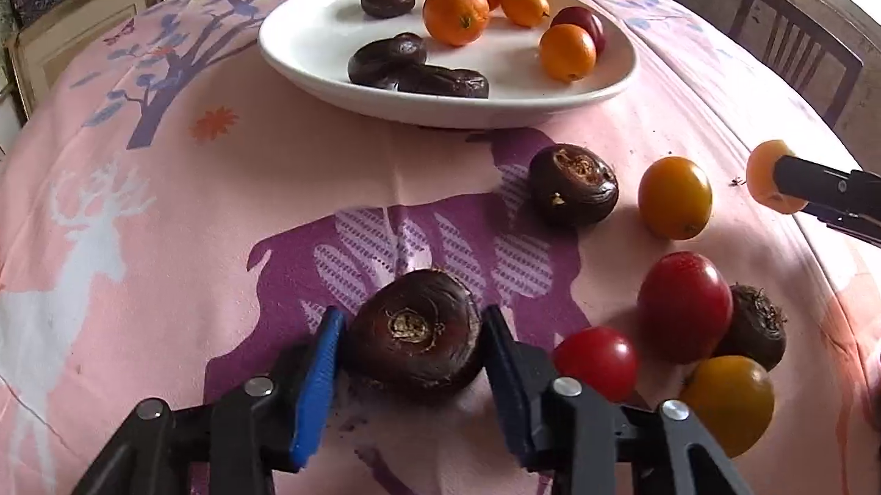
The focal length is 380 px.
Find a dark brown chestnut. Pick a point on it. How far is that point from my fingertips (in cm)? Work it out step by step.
Where the fingertips would meet: pixel (410, 322), depth: about 13.1 cm
Dark brown chestnut: pixel (414, 336), depth: about 10.4 cm
Forward = object depth - fingertip depth = 10.4 - 13.1 = -2.7 cm
Right of the fingertips: about 0.1 cm
Down from the fingertips: about -0.3 cm
Straight-line distance = sqrt(forward^2 + right^2 + down^2) = sqrt((-2.7)^2 + 0.1^2 + (-0.3)^2) = 2.7 cm
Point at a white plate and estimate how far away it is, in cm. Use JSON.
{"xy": [309, 39], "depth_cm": 23.7}
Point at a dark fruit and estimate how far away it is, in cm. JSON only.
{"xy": [685, 297], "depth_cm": 9.8}
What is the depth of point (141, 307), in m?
0.13
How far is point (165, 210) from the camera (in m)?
0.16
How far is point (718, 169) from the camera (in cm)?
17.5
